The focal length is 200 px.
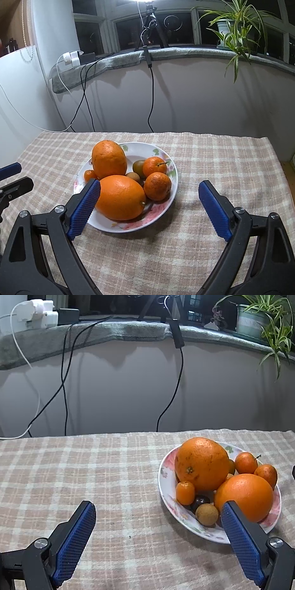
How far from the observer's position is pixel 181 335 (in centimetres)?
37.9

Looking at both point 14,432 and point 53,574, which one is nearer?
point 53,574

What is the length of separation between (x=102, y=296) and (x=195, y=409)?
97.2cm

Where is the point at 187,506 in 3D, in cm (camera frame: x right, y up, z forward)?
(4.9, -7.8, 22.6)

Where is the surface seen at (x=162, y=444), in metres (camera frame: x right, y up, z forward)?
(0.026, -0.004, 0.348)

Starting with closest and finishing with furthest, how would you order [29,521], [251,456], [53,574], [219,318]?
[53,574], [29,521], [251,456], [219,318]

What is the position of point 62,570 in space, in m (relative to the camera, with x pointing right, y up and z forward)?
(-0.036, -0.052, 0.063)

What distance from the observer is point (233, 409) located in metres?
0.554

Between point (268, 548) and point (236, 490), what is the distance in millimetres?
138

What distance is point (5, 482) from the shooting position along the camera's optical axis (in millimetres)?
244

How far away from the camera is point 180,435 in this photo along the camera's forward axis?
374mm

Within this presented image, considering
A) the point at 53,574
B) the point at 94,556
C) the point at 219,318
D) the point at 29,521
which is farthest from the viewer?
the point at 219,318

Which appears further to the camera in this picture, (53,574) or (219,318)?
(219,318)

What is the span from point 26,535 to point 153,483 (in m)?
0.189

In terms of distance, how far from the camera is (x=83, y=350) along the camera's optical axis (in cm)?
39.2

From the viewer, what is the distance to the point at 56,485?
255 millimetres

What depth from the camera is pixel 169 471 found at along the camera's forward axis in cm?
25.8

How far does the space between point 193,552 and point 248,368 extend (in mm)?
497

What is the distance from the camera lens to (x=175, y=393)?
1.625 feet

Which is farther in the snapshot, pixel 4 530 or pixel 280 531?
pixel 280 531

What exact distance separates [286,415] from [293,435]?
24.6cm

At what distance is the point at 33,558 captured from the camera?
60 mm

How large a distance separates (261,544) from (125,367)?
0.442 metres
